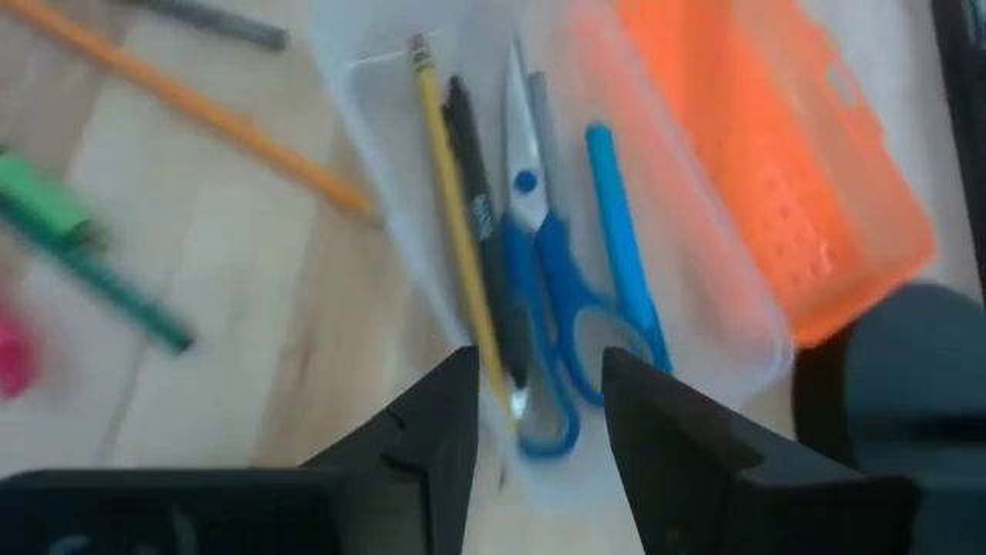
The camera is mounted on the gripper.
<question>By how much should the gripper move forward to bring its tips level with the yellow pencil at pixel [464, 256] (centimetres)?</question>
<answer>10.0 centimeters more.</answer>
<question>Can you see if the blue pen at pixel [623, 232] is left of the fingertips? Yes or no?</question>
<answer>No</answer>
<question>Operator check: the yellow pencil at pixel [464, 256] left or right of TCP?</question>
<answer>Pretty sure it's left.</answer>
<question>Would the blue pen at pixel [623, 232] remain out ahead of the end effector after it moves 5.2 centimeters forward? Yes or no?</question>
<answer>Yes</answer>
